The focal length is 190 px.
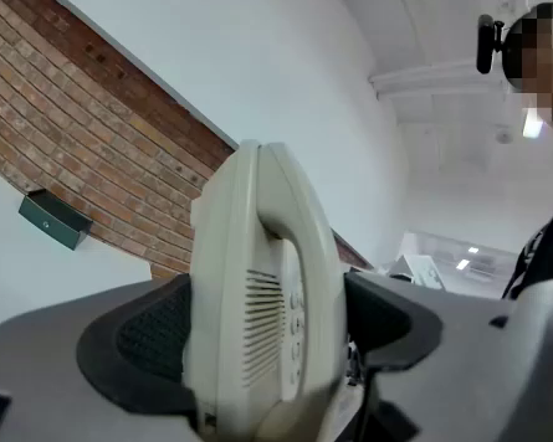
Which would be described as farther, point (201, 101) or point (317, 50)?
point (317, 50)

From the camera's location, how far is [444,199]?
7.452 feet

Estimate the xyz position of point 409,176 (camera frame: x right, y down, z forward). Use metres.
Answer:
(2.142, -0.632, 2.613)

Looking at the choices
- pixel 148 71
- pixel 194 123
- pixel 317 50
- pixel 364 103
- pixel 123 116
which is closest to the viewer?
pixel 148 71

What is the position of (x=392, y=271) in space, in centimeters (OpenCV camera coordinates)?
(14.5, 6.8, 22.0)

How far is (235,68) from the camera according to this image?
0.637 metres

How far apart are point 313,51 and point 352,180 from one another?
3.305 feet

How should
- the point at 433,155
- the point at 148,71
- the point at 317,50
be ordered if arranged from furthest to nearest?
the point at 433,155 > the point at 317,50 > the point at 148,71

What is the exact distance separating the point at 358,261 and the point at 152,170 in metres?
2.329

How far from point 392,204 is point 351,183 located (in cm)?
123.7

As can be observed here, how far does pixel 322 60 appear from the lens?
3.059ft

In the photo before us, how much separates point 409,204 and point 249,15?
10.120 ft

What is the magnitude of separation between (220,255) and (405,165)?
123.85 inches

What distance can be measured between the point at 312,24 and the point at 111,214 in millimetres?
1572

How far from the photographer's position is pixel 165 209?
785 mm

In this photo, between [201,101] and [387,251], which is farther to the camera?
[387,251]

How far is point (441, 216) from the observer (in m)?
2.292

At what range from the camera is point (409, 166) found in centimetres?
258.3

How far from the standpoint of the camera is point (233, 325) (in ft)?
0.222

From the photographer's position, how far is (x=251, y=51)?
647mm

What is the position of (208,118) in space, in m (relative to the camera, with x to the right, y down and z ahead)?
(-0.277, -0.406, 0.653)

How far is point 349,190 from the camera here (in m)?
1.463

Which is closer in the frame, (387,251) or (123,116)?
(123,116)
